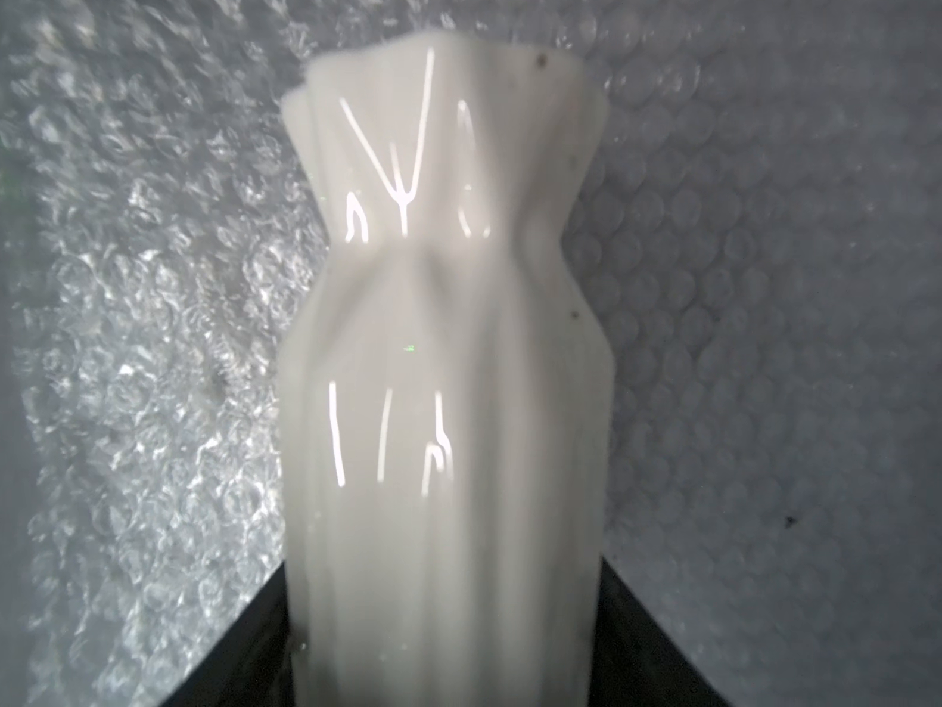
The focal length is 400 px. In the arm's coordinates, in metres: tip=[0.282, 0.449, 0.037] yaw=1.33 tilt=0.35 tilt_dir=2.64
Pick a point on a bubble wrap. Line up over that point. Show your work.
Bubble wrap: at (776, 238)
Where the gripper would land: (422, 515)
Gap right in the image ≈ 0.097 m
Gap up in the image ≈ 0.076 m
Image right, in the arm's axes = (cos(yaw), sin(yaw)) = (cos(1.33), sin(1.33)) = (0.238, 0.971)
Image up, in the arm's axes = (-sin(yaw), cos(yaw)) = (-0.971, 0.238)
Move = gap right × image right + gap up × image up = 0.097 × (0.238, 0.971) + 0.076 × (-0.971, 0.238) = (-0.051, 0.112) m
New position = tip + move = (0.282, 0.449) + (-0.051, 0.112) = (0.231, 0.561) m
Length of the move = √((-0.051)² + 0.112²) = 0.123 m
Lined up before moving (within 0.02 m)? 0.123 ≥ 0.02, so no
